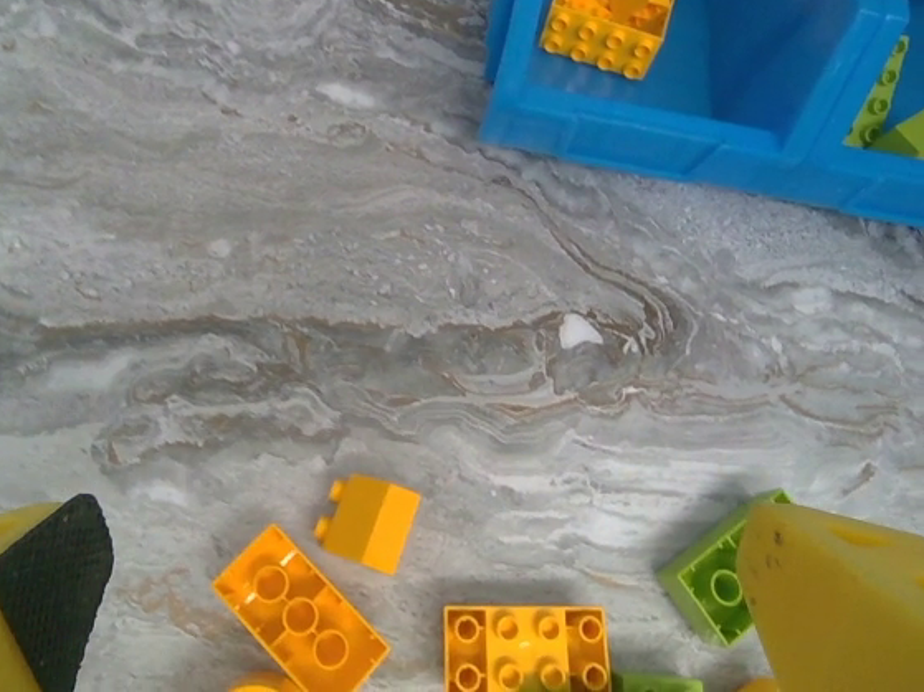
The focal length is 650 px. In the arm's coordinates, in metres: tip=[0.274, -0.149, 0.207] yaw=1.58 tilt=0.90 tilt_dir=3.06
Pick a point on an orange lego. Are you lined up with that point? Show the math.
Orange lego: pixel (313, 633)
Going straight down, the gripper lands at: (362, 583)
Gap right in the picture ~ -0.018 m
Gap up in the picture ~ -0.018 m
Picture right, in the arm's axes = (cos(yaw), sin(yaw)) = (cos(1.58), sin(1.58)) = (-0.009, 1.000)
Picture up, in the arm's axes = (-sin(yaw), cos(yaw)) = (-1.000, -0.009)
Move = gap right * picture right + gap up * picture up = -0.018 * (-0.009, 1.000) + (-0.018) * (-1.000, -0.009) = (0.018, -0.018) m
Goal = tip + move = (0.274, -0.149) + (0.018, -0.018) = (0.292, -0.167) m
Length of the move = sqrt(0.018**2 + (-0.018)**2) = 0.025 m
Lined up (within 0.02 m)? 0.025 >= 0.02, so no
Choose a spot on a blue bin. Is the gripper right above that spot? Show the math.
Blue bin: pixel (790, 15)
Going straight down, the gripper lands at: (362, 583)
Gap right in the picture ~ 0.198 m
Gap up in the picture ~ 0.255 m
Picture right, in the arm's axes = (cos(yaw), sin(yaw)) = (cos(1.58), sin(1.58)) = (-0.009, 1.000)
Picture up, in the arm's axes = (-sin(yaw), cos(yaw)) = (-1.000, -0.009)
Move = gap right * picture right + gap up * picture up = 0.198 * (-0.009, 1.000) + 0.255 * (-1.000, -0.009) = (-0.257, 0.196) m
Goal = tip + move = (0.274, -0.149) + (-0.257, 0.196) = (0.017, 0.047) m
Length of the move = sqrt((-0.257)**2 + 0.196**2) = 0.323 m
Lined up (within 0.02 m)? 0.323 >= 0.02, so no
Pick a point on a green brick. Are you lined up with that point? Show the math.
Green brick: pixel (700, 580)
Going straight down, the gripper lands at: (362, 583)
Gap right in the picture ~ 0.136 m
Gap up in the picture ~ 0.002 m
Picture right, in the arm's axes = (cos(yaw), sin(yaw)) = (cos(1.58), sin(1.58)) = (-0.009, 1.000)
Picture up, in the arm's axes = (-sin(yaw), cos(yaw)) = (-1.000, -0.009)
Move = gap right * picture right + gap up * picture up = 0.136 * (-0.009, 1.000) + 0.002 * (-1.000, -0.009) = (-0.003, 0.136) m
Goal = tip + move = (0.274, -0.149) + (-0.003, 0.136) = (0.271, -0.013) m
Length of the move = sqrt((-0.003)**2 + 0.136**2) = 0.136 m
Lined up (within 0.02 m)? 0.136 >= 0.02, so no
